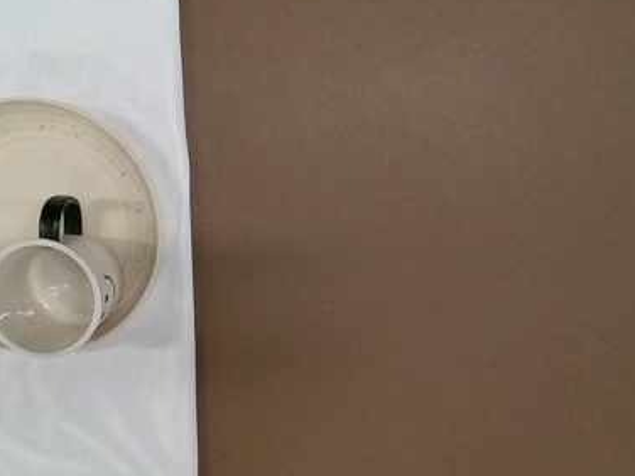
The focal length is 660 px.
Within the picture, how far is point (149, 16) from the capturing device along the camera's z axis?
572 millimetres

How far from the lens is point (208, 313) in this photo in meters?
0.608

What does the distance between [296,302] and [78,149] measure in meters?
0.240

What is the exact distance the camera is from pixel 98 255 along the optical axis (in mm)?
550

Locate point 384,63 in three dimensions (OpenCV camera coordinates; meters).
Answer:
(0.058, -0.153, 0.586)

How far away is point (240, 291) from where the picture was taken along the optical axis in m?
0.607

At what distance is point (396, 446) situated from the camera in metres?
0.627

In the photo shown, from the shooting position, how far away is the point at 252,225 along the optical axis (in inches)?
23.62

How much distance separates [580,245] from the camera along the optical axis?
607 mm

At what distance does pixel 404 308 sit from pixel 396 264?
0.042 meters

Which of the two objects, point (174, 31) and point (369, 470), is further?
point (369, 470)

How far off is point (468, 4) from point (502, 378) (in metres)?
0.342

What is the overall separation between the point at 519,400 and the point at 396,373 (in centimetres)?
12.2

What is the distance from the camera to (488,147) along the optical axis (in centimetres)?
59.5

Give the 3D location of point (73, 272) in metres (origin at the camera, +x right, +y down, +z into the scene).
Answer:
(-0.224, 0.032, 0.590)

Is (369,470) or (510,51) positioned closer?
(510,51)

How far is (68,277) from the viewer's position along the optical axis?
59.1 centimetres

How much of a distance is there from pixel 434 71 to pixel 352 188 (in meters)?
0.125

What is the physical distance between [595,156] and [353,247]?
23.1 cm

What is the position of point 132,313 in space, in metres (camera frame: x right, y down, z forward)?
(-0.168, 0.069, 0.586)
